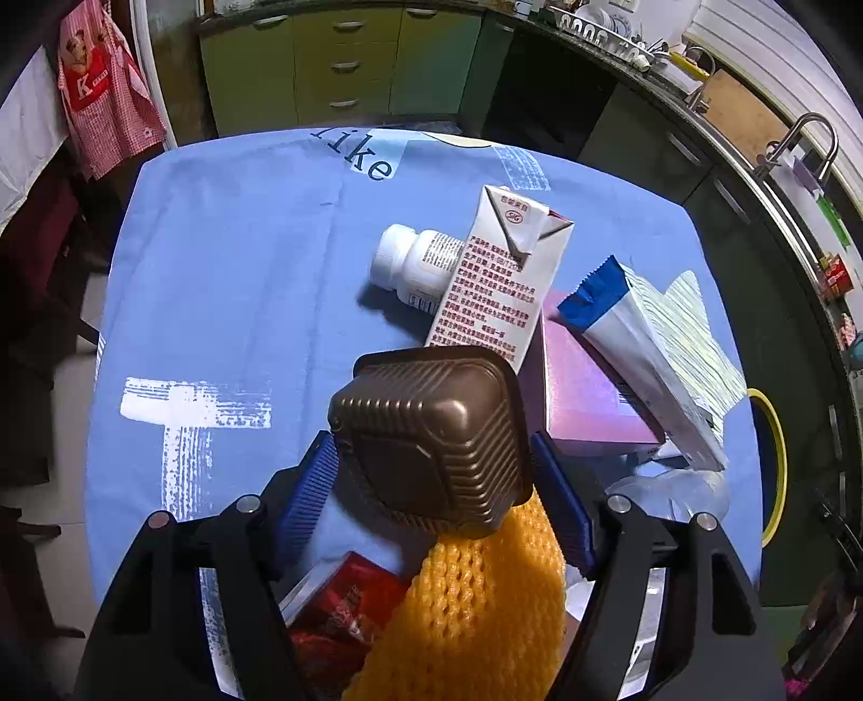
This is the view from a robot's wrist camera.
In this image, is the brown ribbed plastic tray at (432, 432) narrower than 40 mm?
No.
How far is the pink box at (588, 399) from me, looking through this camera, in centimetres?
14.0
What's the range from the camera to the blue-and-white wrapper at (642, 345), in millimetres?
132
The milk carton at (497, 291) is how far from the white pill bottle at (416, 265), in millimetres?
63
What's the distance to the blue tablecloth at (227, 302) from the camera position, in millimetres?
189
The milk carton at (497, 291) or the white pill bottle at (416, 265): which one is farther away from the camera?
white pill bottle
